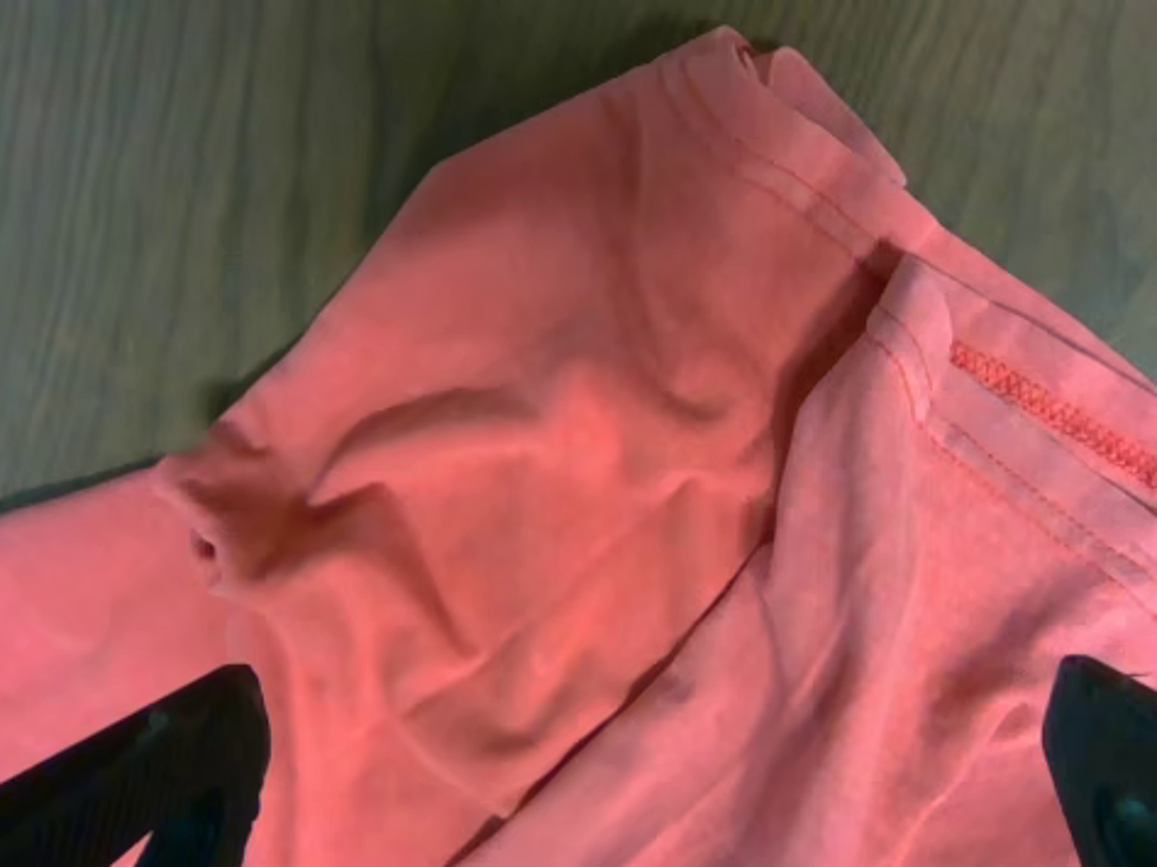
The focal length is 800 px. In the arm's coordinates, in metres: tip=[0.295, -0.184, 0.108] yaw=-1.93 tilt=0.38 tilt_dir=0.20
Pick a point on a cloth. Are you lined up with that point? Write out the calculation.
Cloth: at (665, 521)
Where the gripper would land: (745, 523)
Offset right in the picture ≈ -0.021 m
Offset up in the picture ≈ 0.000 m
Picture right, in the arm's axes = (cos(yaw), sin(yaw)) = (cos(-1.93), sin(-1.93)) = (-0.352, -0.936)
Picture up, in the arm's axes = (-sin(yaw), cos(yaw)) = (0.936, -0.352)
Move = offset right · picture right + offset up · picture up = -0.021 · (-0.352, -0.936) + 0.000 · (0.936, -0.352) = (0.007, 0.020) m
Target = tip + move = (0.295, -0.184) + (0.007, 0.020) = (0.302, -0.164) m
Distance to move = √(0.007² + 0.020²) = 0.021 m
Lined up (within 0.02 m)? 0.021 ≥ 0.02, so no
